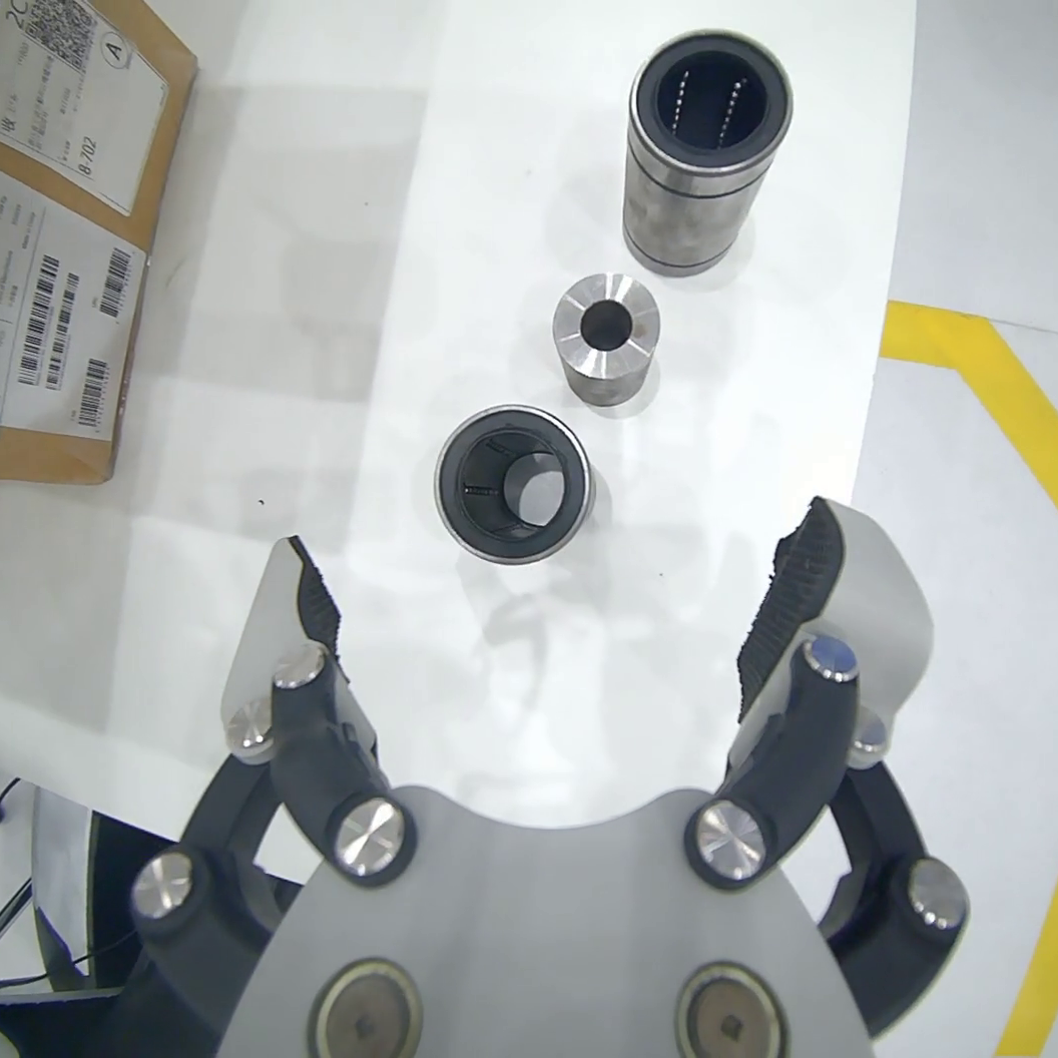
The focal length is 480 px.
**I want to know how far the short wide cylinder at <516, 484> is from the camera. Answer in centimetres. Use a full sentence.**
The camera is separated from the short wide cylinder at <516, 484> by 21.8 centimetres.

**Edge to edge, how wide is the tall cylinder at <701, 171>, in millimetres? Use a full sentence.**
The physical width of the tall cylinder at <701, 171> comes out to 47 millimetres.

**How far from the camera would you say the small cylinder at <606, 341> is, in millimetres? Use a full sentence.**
The z-distance from the camera to the small cylinder at <606, 341> is 173 millimetres.

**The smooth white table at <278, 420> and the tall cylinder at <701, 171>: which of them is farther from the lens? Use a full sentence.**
Of the pair the smooth white table at <278, 420> and the tall cylinder at <701, 171>, the one farther out is the smooth white table.

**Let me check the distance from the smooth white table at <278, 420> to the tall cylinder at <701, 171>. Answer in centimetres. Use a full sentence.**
Measured in 3D, the distance from the smooth white table at <278, 420> to the tall cylinder at <701, 171> is 21.4 centimetres.

